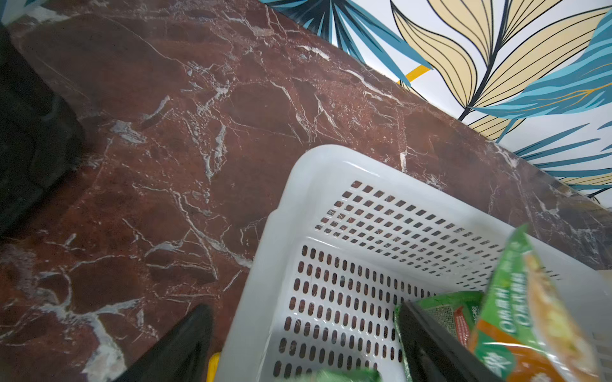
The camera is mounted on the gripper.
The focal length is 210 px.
Your fingertips get to the packet near (528, 340) if you move the hand 140 mm right, 52 mm down and 18 mm forward.
In the left-right direction, the basket near (370, 240) is displaced from the claw by 67 mm right.
To be level with the basket near (370, 240), the gripper must still advance 113 mm.
